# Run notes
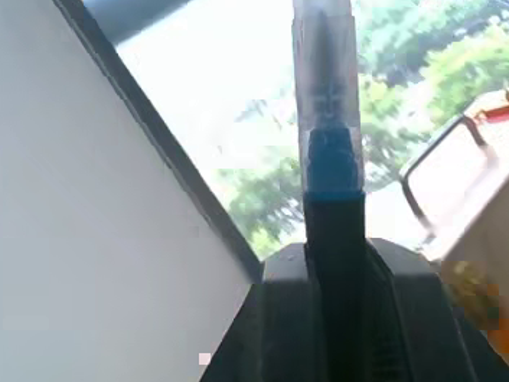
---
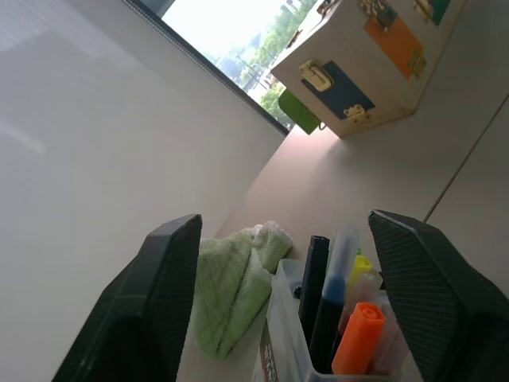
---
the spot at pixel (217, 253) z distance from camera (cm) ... 32
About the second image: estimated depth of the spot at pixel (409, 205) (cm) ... 25
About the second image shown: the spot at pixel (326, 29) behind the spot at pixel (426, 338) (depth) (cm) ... 20
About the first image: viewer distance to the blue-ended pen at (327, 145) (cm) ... 9
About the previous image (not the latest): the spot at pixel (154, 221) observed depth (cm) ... 69
